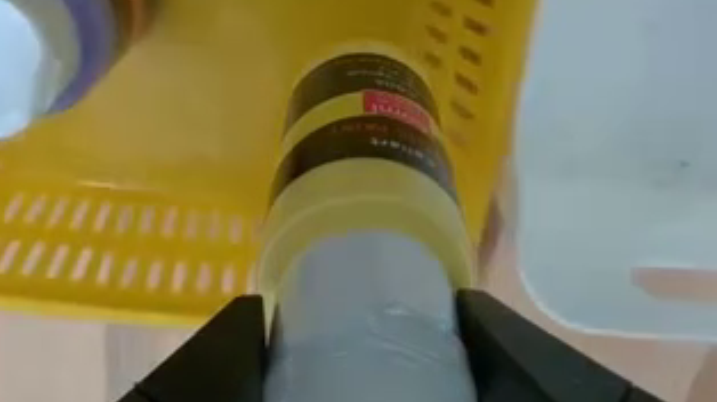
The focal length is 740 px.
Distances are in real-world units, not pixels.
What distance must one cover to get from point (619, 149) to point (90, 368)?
0.658ft

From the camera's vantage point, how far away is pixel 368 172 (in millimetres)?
113

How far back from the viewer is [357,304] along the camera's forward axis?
0.302 ft

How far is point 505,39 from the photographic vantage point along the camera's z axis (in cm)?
17.2

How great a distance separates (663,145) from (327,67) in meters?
0.137

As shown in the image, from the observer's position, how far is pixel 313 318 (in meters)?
0.092

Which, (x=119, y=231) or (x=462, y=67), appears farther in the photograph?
(x=119, y=231)

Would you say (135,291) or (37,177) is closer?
(135,291)

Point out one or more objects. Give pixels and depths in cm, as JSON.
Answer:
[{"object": "purple bottle", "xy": [7, 23], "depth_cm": 11.9}, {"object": "yellow paint bottle", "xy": [361, 163], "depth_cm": 11.5}]

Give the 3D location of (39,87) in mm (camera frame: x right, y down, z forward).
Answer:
(-55, -20, 124)

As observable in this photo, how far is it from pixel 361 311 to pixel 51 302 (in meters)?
0.130

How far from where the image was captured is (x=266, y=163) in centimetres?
23.7

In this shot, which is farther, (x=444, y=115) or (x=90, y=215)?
(x=90, y=215)

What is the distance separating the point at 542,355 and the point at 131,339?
20.9cm

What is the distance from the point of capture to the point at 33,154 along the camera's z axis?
231 millimetres

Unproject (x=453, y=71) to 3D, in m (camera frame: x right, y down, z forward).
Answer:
(0.025, -0.034, 0.200)

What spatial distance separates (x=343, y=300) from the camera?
3.65 inches

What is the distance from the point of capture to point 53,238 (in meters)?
0.212
